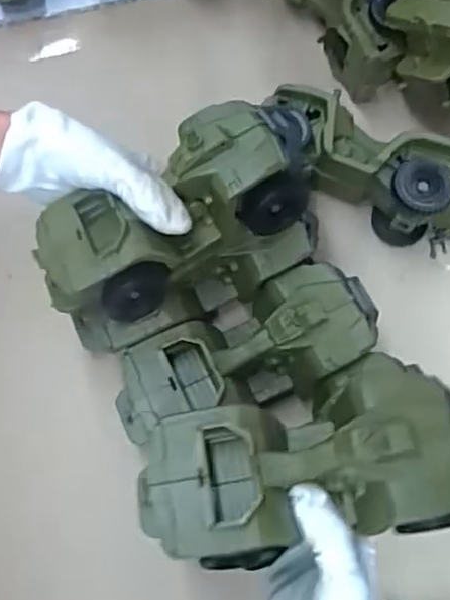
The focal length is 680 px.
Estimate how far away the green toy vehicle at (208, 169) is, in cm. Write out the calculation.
Edges: (47, 285), (312, 134)
Real size ≈ 20.7 cm
Size in pixels = sqrt((312 - 47)^2 + (285 - 134)^2) = 305 px
Depth = focal length * real size / size in pixels = 680 * 20.7 / 305 = 46.2 cm
